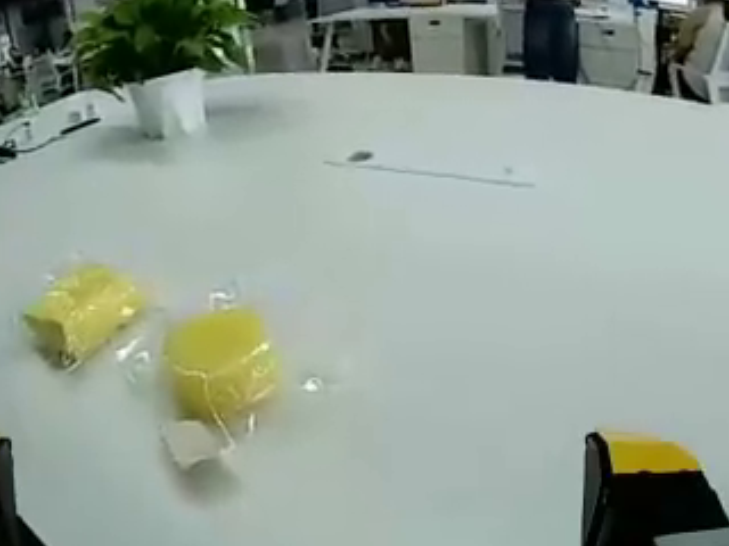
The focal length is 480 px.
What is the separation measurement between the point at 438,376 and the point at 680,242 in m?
0.33

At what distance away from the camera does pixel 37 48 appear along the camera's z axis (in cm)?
478.3

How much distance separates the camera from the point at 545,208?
530 millimetres

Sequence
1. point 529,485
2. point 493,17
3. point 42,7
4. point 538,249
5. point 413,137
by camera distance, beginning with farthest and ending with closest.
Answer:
point 42,7, point 493,17, point 413,137, point 538,249, point 529,485

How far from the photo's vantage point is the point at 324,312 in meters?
0.40

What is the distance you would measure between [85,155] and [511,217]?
866mm

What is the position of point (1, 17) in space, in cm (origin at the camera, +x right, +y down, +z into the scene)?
(-458.4, -326.1, 419.3)

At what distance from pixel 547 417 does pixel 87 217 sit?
624 mm

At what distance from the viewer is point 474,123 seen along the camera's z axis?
2.666 ft

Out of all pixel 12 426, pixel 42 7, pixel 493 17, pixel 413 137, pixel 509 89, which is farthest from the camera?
pixel 42 7

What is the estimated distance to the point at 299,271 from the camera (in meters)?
0.45

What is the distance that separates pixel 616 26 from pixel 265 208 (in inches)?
117.68

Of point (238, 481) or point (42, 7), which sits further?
point (42, 7)

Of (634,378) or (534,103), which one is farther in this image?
(534,103)

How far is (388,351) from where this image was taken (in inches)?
13.90

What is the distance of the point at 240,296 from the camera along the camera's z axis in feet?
1.38

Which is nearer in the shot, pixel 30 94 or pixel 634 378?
pixel 634 378

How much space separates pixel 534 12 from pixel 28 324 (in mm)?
2865

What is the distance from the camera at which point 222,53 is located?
843 mm

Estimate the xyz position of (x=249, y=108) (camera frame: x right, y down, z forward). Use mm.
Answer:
(-265, -388, 1059)

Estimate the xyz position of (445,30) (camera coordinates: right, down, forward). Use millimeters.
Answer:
(597, -1637, 2968)

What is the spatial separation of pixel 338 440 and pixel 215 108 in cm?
101.7

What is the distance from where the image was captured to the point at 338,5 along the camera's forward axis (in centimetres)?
493.5
